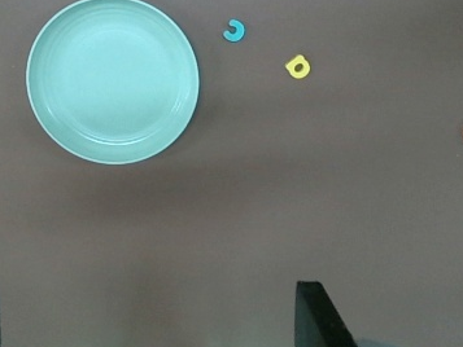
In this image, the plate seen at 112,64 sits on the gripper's left.
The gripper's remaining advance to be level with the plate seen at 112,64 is 0.435 m.
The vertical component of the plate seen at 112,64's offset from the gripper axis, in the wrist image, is 0.070 m up.
